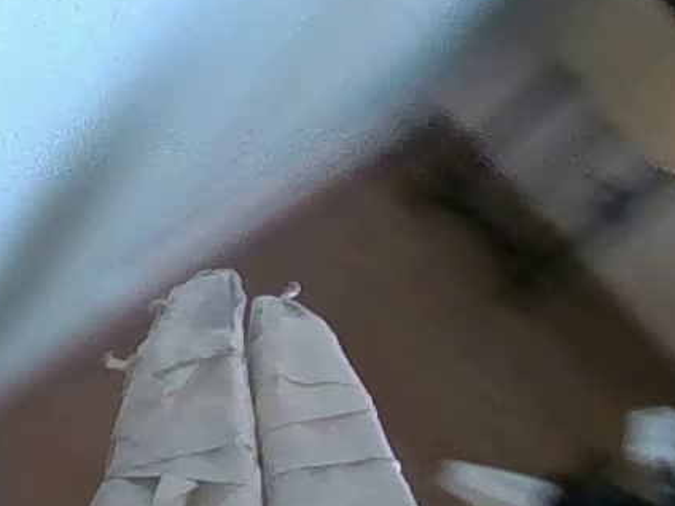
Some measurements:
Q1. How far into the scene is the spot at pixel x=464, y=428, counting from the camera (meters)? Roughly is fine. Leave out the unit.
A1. 1.91

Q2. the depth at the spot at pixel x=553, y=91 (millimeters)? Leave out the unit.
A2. 2401

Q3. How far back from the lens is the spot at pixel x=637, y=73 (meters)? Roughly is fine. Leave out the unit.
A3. 2.13

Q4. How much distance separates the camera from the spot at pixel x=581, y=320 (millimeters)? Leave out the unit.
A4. 2463

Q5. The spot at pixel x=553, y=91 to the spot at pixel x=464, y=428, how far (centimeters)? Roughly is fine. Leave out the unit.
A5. 85

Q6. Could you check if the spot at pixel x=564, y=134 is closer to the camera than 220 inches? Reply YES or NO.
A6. YES

